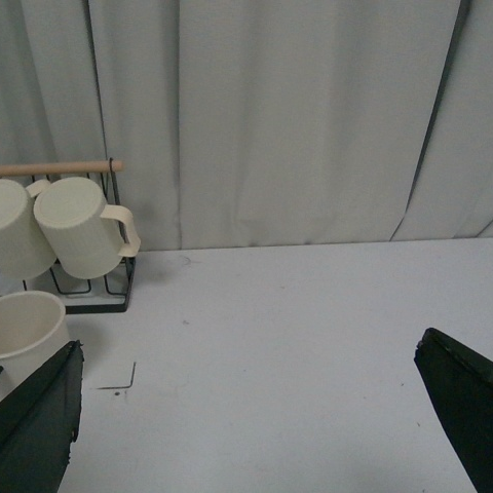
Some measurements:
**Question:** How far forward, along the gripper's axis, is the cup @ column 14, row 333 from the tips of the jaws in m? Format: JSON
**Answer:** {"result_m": 0.250}

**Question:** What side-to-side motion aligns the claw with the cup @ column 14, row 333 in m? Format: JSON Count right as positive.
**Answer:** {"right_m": -0.203}

